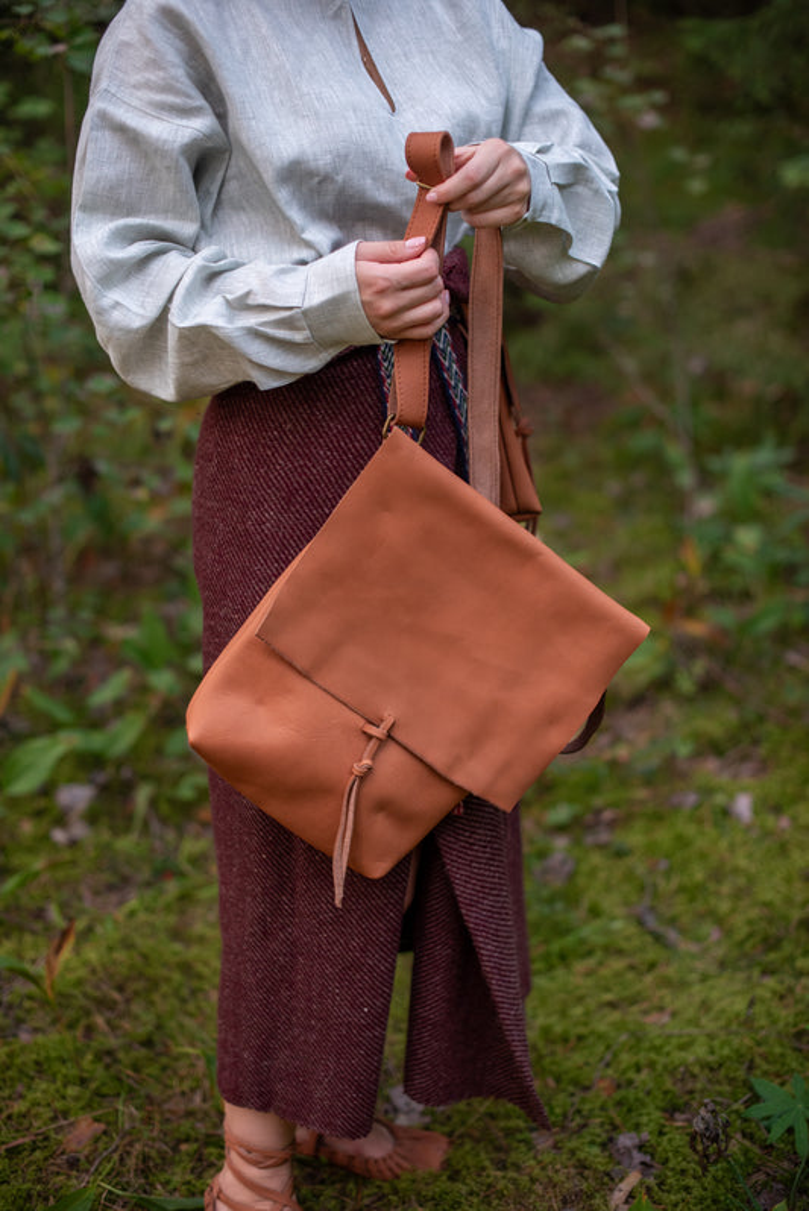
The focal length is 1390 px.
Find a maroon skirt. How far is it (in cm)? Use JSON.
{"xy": [286, 880], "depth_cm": 114.2}
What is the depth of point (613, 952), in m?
1.585
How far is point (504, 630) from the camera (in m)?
1.026
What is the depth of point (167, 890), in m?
1.700
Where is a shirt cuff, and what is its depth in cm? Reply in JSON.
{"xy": [336, 302], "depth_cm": 97.3}
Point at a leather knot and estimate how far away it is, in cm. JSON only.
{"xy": [351, 802], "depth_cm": 101.6}
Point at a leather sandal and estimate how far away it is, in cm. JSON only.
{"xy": [387, 1164], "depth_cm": 129.3}
